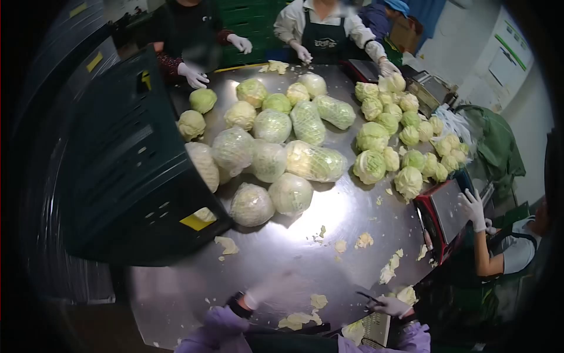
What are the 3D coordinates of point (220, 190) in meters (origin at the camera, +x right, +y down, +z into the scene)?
(-0.212, 0.055, 0.575)

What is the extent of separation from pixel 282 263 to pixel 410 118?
0.924 meters

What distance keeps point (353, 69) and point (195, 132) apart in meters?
0.921

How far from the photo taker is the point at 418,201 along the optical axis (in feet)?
1.931

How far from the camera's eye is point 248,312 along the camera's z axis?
323 millimetres

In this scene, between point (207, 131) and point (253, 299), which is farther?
point (207, 131)

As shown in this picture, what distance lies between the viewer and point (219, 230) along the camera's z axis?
49.4 centimetres

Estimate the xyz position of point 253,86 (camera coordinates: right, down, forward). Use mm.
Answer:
(-119, -338, 636)

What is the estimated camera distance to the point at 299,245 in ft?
1.714

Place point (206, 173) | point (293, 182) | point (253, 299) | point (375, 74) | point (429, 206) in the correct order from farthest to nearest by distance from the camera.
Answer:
1. point (375, 74)
2. point (429, 206)
3. point (293, 182)
4. point (206, 173)
5. point (253, 299)

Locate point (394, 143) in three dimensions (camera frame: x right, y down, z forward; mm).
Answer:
(545, -154, 767)

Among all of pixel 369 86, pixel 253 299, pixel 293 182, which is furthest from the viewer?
pixel 369 86

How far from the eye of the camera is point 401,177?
0.579 meters

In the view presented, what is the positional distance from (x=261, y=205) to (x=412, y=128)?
2.537 ft

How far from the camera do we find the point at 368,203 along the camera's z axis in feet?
1.964

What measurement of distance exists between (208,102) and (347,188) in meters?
0.650

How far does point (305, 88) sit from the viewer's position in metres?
0.700

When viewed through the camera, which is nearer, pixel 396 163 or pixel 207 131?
pixel 396 163

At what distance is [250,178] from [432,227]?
0.751m

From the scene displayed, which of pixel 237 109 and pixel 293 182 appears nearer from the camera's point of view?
pixel 293 182

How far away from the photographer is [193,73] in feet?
2.067

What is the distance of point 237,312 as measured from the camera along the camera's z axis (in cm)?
31.5

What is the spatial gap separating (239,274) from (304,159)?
40.3cm
